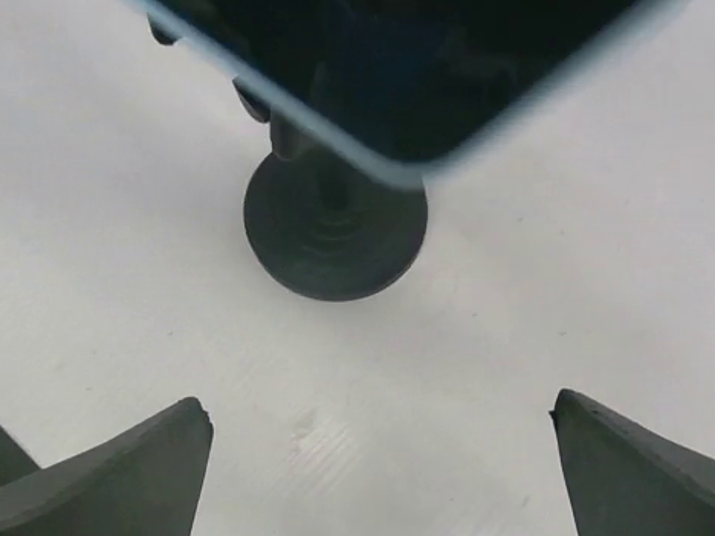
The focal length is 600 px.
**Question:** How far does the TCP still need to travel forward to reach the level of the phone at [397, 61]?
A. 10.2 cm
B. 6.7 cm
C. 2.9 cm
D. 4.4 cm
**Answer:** C.

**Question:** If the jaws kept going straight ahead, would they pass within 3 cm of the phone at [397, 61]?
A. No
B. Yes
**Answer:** A.

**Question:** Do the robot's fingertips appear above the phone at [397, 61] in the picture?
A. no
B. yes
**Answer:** A.

